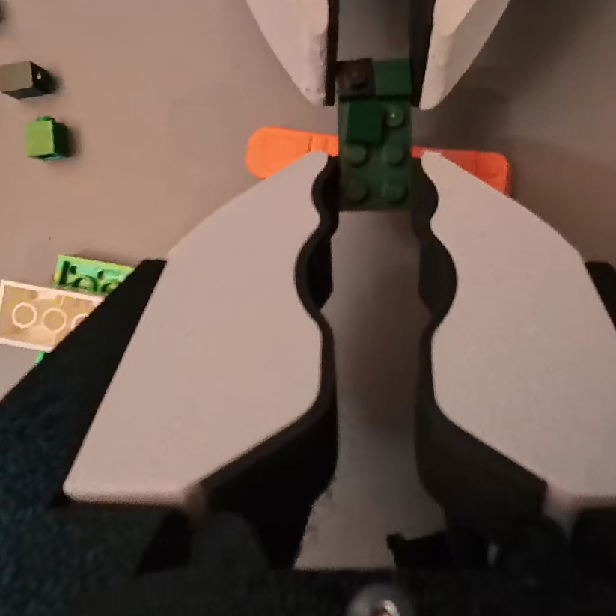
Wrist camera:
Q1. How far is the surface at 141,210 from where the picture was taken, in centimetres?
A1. Around 17.9 centimetres.

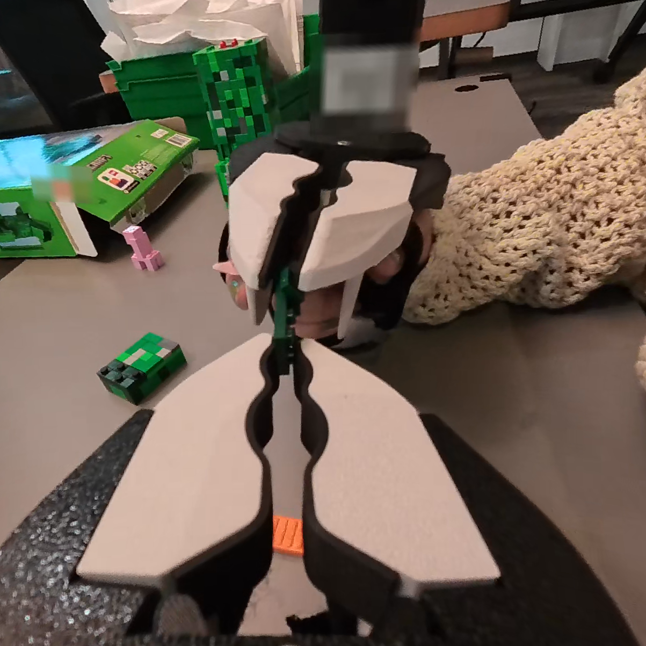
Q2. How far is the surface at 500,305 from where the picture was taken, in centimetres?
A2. Around 31.3 centimetres.

